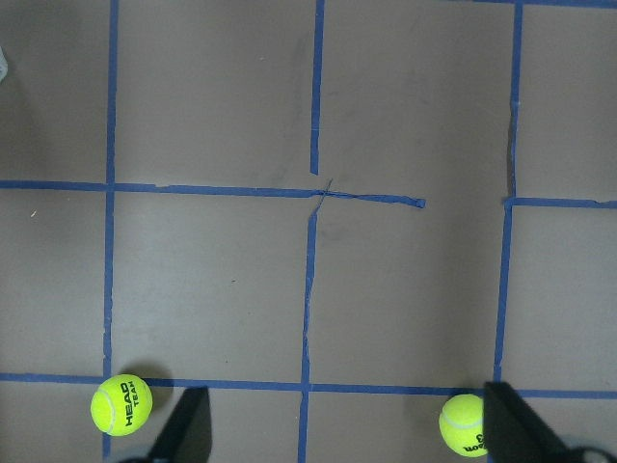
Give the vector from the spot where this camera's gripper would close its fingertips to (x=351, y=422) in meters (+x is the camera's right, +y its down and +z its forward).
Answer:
(0.041, 0.183, 0.407)

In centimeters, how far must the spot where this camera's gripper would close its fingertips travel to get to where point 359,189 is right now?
40.3

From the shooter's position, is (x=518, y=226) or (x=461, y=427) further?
(x=518, y=226)

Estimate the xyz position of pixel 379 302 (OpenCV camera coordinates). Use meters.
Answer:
(0.087, 0.086, 0.556)

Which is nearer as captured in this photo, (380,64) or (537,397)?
(380,64)

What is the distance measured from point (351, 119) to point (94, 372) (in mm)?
446

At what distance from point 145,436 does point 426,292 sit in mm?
399

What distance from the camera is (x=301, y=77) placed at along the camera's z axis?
534mm

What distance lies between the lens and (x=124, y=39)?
20.76 inches

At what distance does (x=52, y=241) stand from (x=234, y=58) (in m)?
0.313

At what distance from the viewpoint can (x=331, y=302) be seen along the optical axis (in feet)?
1.822

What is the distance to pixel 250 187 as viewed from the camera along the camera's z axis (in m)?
0.543

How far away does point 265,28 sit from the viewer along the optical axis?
0.529 m

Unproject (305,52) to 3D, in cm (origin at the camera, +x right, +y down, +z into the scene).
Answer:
(-0.5, -21.4, 53.1)

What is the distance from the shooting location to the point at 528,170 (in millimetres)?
546

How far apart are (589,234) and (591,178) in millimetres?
69

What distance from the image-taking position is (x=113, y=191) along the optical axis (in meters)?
0.541

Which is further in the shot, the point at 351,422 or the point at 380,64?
the point at 351,422

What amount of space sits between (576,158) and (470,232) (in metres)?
0.157

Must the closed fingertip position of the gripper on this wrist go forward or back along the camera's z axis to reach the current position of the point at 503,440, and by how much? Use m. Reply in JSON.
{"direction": "back", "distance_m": 0.031}

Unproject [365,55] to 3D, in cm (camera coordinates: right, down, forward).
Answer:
(6.7, -21.2, 53.3)

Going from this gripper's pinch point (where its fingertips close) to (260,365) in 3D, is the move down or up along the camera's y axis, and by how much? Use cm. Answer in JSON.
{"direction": "down", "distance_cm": 10.8}

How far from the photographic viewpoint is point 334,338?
1.834 feet

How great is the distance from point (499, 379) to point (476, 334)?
67 mm

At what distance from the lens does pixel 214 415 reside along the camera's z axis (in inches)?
22.24
